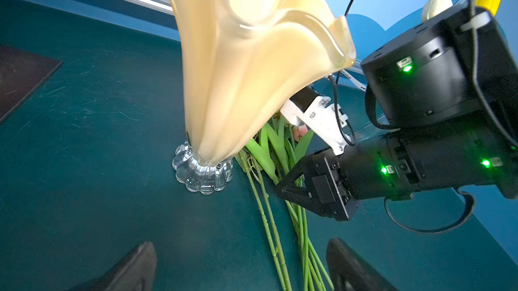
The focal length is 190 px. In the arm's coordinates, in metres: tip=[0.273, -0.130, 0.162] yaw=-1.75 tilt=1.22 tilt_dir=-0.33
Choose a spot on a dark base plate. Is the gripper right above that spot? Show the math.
Dark base plate: pixel (22, 69)
Going straight down, the gripper lands at: (189, 278)
Offset right in the image ≈ -0.267 m
Offset up in the image ≈ 0.214 m
Image right, in the arm's axes = (cos(yaw), sin(yaw)) = (cos(-1.75), sin(-1.75)) = (-0.178, -0.984)
Image up, in the arm's axes = (-sin(yaw), cos(yaw)) = (0.984, -0.178)
Move = offset right × image right + offset up × image up = -0.267 × (-0.178, -0.984) + 0.214 × (0.984, -0.178) = (0.258, 0.225) m
Goal = tip + move = (0.273, -0.130) + (0.258, 0.225) = (0.531, 0.095) m
Distance to move = √(0.258² + 0.225²) = 0.342 m
Lined up (within 0.02 m)? 0.342 ≥ 0.02, so no
